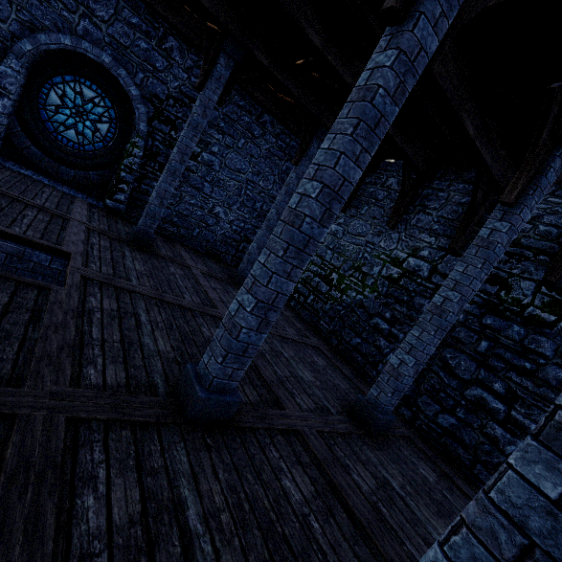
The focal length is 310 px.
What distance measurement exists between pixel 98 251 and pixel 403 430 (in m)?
7.02

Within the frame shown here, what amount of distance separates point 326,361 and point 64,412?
234 inches

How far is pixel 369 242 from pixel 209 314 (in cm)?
588

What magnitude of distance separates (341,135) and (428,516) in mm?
4561

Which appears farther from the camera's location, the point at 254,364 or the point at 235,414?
the point at 254,364

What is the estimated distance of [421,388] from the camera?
665 centimetres

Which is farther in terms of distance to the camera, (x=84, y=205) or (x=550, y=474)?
(x=84, y=205)

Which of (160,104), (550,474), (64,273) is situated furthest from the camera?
(160,104)

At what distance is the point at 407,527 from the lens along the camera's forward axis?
340cm

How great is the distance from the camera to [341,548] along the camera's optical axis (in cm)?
266

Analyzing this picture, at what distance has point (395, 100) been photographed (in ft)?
9.11

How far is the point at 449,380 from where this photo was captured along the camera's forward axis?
6.30 m

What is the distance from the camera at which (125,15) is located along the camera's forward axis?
8276 mm

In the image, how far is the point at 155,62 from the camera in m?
8.95

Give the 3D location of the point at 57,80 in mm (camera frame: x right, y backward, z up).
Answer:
(-6493, -8922, 5802)

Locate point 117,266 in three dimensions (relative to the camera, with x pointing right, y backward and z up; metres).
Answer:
(-3.21, -5.93, 0.28)

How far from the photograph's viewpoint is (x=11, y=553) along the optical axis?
1.49 metres

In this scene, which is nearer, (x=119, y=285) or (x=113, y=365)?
(x=113, y=365)

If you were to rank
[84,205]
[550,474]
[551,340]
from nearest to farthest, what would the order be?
[550,474], [551,340], [84,205]

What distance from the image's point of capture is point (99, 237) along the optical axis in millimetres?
6959

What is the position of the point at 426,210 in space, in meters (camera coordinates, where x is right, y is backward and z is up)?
(4.02, -8.67, 1.95)

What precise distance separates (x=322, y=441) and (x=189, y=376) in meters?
2.05

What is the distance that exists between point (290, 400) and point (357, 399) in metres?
1.42
